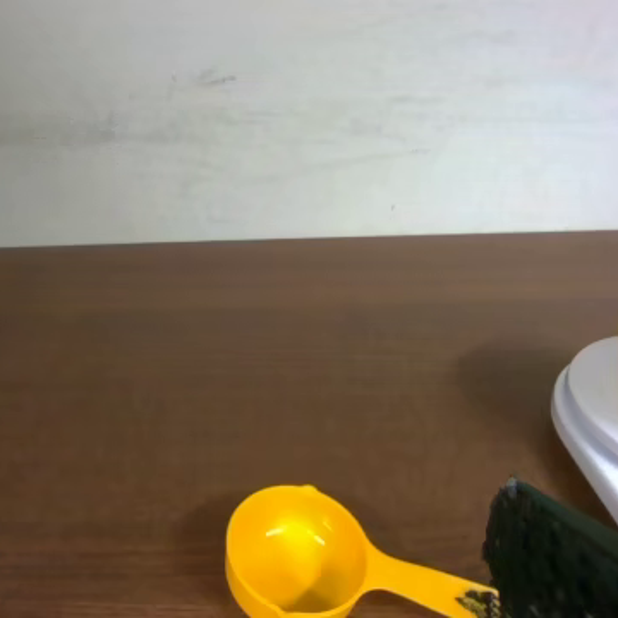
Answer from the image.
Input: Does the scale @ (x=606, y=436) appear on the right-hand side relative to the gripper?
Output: Yep
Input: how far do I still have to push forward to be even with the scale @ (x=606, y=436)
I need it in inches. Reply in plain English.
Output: 6.5 in from the fingertips.
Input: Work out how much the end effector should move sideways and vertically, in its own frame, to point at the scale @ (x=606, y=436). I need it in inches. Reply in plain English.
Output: You'd move 7.8 in to the right and 4.7 in down.
